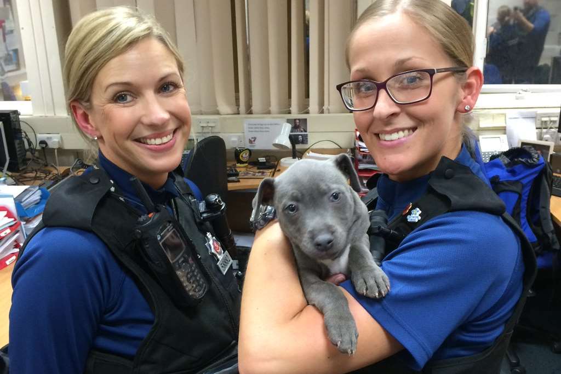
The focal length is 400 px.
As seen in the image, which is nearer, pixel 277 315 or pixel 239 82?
pixel 277 315

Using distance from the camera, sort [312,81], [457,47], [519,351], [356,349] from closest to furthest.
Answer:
[356,349] < [457,47] < [519,351] < [312,81]

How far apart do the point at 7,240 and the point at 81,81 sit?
1.18 meters

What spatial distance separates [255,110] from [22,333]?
107 inches

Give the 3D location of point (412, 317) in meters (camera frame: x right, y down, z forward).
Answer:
(0.25, 0.25, 0.75)

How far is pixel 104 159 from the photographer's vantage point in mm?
1102

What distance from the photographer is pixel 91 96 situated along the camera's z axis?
1.06 meters

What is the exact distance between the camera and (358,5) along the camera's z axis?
300 cm

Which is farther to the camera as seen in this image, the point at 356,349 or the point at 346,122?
the point at 346,122

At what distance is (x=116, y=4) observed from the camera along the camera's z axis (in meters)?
3.25

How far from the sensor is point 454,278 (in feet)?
2.46

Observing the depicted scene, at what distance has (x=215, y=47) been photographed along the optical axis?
3254mm

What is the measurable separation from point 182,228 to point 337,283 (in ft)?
1.54

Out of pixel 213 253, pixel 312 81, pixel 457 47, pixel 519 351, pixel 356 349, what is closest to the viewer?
pixel 356 349

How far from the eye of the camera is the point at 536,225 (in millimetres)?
2111

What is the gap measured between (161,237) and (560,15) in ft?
12.8

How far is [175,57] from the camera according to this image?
1196mm

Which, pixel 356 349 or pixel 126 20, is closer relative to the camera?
pixel 356 349

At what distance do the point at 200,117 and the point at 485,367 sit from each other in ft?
9.60

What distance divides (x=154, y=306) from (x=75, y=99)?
604 mm

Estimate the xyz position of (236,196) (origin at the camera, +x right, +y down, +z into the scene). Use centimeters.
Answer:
(-40, 9, 368)

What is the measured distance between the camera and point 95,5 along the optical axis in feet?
10.8

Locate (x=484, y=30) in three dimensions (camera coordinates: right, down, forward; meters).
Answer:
(1.71, -1.32, 3.34)
